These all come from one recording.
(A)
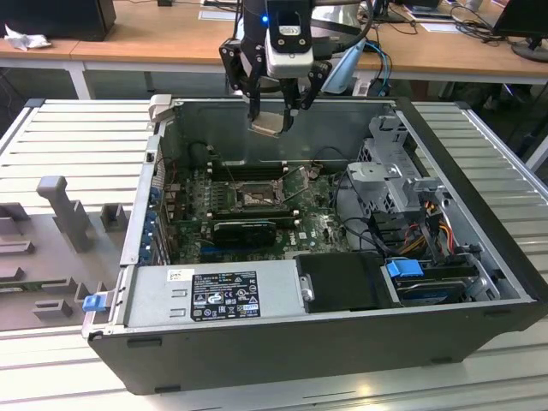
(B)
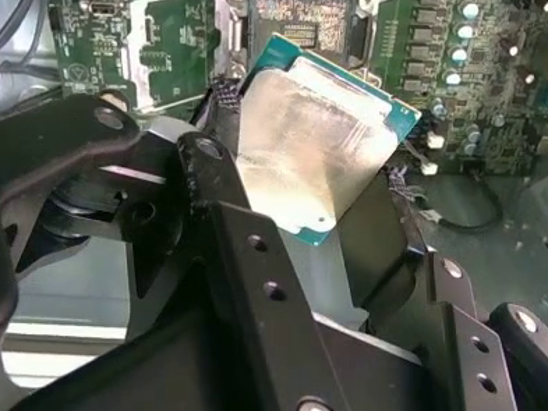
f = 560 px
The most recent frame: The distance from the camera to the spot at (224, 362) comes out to 3 inches.
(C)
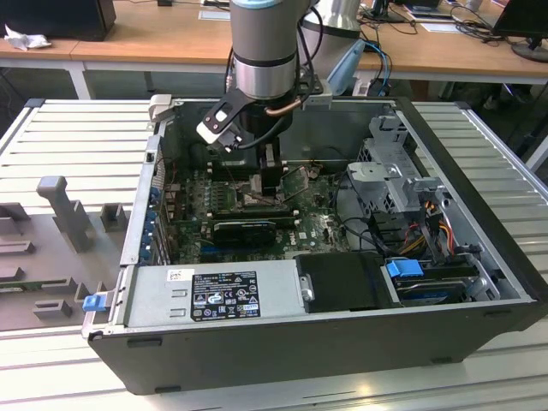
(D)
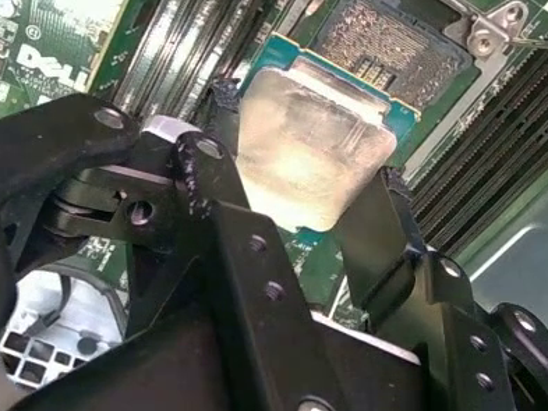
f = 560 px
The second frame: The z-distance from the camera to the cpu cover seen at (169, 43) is 12 inches.
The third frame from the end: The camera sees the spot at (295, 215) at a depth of 6 inches.
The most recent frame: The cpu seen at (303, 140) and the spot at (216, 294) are 3 inches apart.
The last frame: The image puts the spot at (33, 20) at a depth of 7 inches.
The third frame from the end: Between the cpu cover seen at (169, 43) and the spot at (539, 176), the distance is 10 inches.
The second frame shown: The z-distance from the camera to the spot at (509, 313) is 4 inches.
